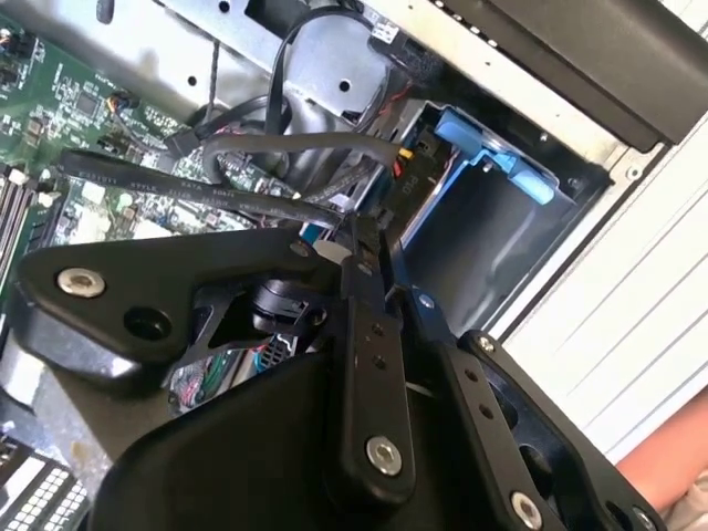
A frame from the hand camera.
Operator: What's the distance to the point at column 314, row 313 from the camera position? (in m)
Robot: 0.111 m.
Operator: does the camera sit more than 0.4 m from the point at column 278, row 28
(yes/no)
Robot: No.
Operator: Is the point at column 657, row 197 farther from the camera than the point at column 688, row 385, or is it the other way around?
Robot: The point at column 688, row 385.
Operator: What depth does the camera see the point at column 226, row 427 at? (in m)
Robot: 0.064 m.
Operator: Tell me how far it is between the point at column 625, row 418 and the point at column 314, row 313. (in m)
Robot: 0.403 m.
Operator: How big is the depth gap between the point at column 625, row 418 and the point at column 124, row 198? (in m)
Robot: 0.094 m.
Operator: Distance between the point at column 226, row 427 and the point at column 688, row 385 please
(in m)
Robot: 0.451 m.
